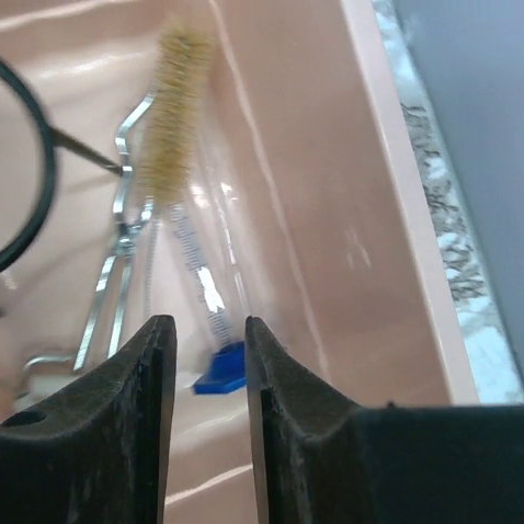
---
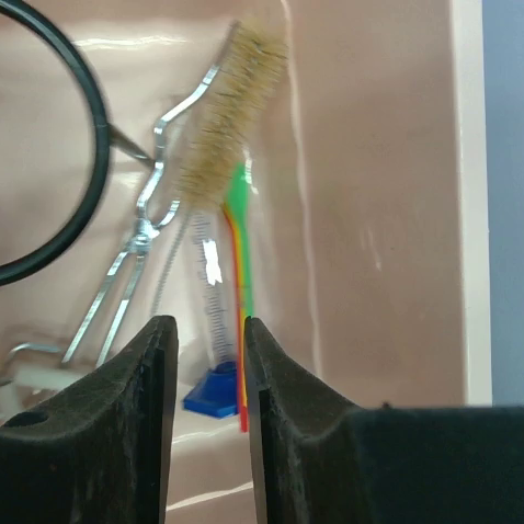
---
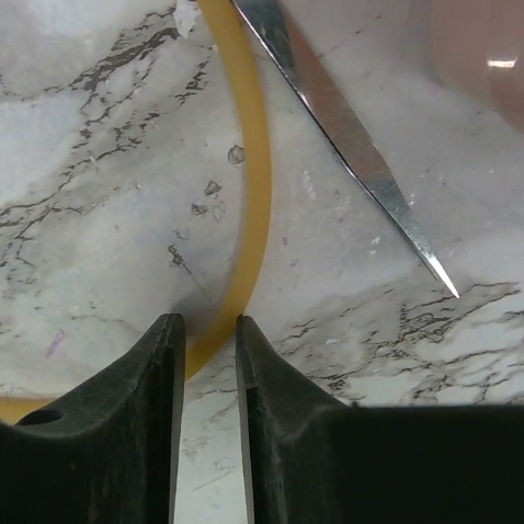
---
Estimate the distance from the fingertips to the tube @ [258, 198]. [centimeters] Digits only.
4.2
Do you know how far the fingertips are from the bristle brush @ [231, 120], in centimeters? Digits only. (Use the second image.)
11.2
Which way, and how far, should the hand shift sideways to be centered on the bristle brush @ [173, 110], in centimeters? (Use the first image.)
left 2.1
